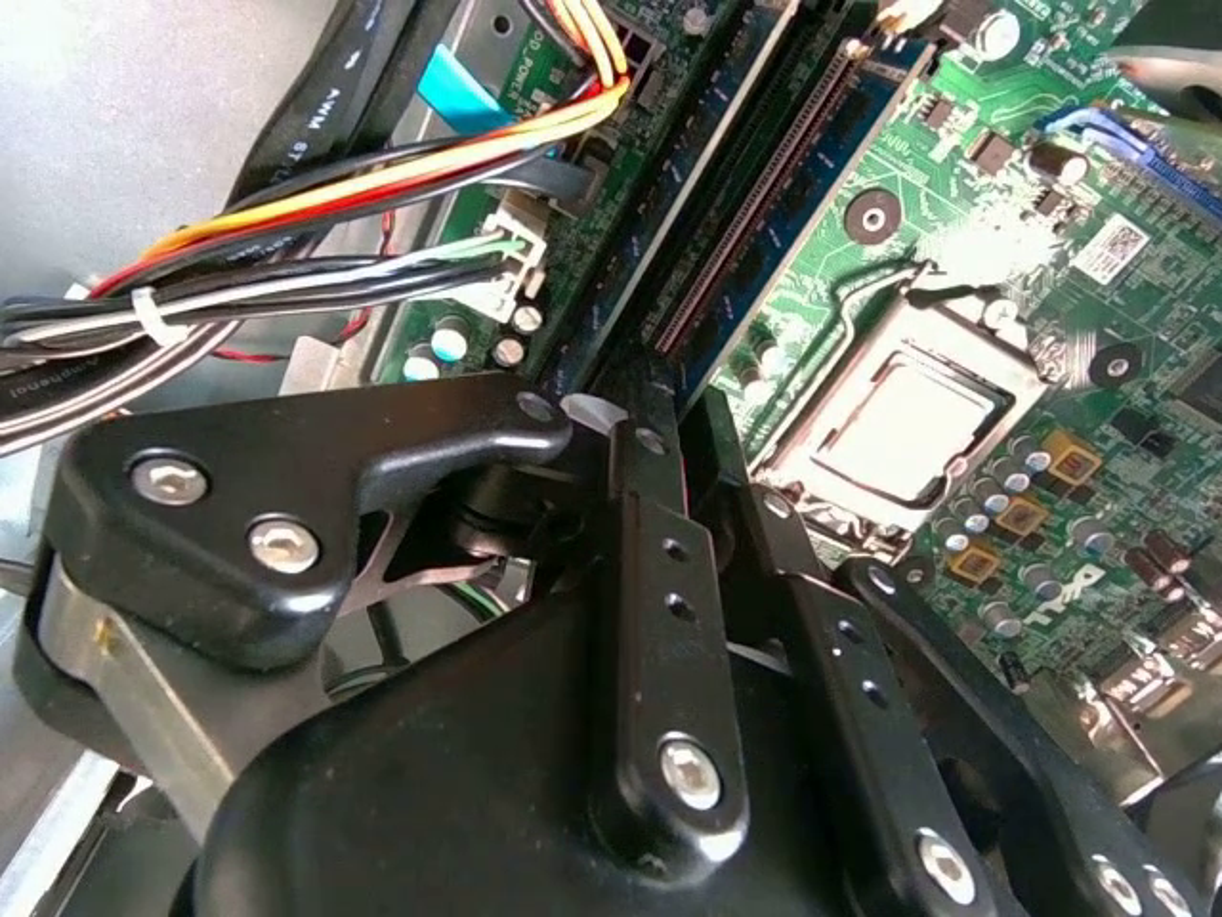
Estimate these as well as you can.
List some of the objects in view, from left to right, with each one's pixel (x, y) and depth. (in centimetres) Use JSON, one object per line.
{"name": "multicolored wire bundle", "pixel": [71, 363], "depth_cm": 11.6}
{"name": "black cable", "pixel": [314, 123], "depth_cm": 10.0}
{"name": "black cable", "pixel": [388, 639], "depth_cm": 23.8}
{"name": "black cable", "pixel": [409, 31], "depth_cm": 9.8}
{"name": "blue cable", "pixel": [445, 85], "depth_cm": 11.0}
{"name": "blue cable", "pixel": [1091, 125], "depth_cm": 13.8}
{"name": "green motherboard", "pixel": [1123, 270], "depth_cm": 16.7}

